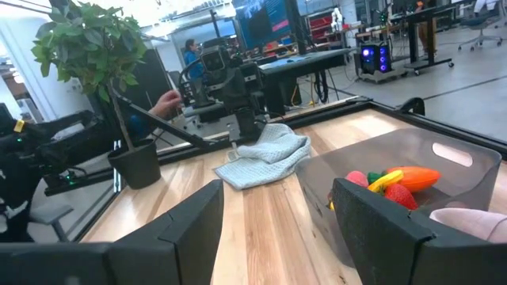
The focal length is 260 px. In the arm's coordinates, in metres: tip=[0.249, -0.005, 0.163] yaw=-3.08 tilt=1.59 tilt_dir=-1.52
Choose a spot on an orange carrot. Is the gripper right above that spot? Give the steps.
Orange carrot: at (412, 176)
Spot straight below the gripper: below the image
Gap right in the image ≈ 0.180 m
Gap up in the image ≈ 0.217 m
Image right, in the arm's axes = (cos(yaw), sin(yaw)) = (cos(-3.08), sin(-3.08)) = (-0.998, -0.062)
Image up, in the arm's axes = (-sin(yaw), cos(yaw)) = (0.062, -0.998)
Move = gap right × image right + gap up × image up = 0.180 × (-0.998, -0.062) + 0.217 × (0.062, -0.998) = (-0.166, -0.228) m
Target = tip + move = (0.249, -0.005) + (-0.166, -0.228) = (0.083, -0.233) m
Length of the move = √((-0.166)² + (-0.228)²) = 0.282 m
Lined up (within 0.02 m)? 0.282 ≥ 0.02, so no
